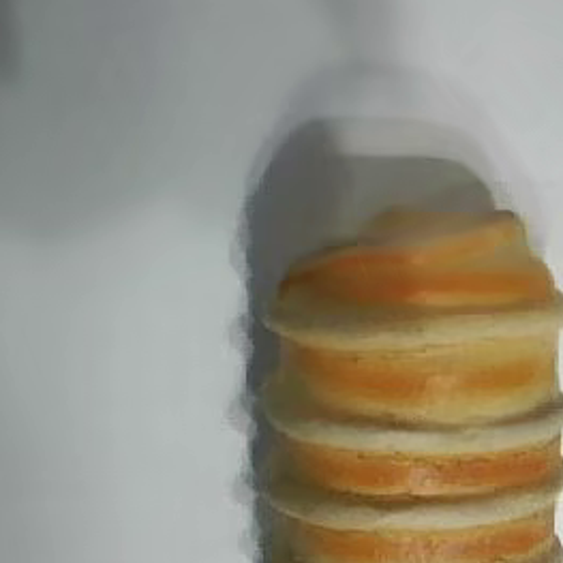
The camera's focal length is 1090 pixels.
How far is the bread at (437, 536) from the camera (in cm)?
20.6
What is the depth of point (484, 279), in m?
0.19
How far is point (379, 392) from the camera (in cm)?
18.8
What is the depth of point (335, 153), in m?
0.22
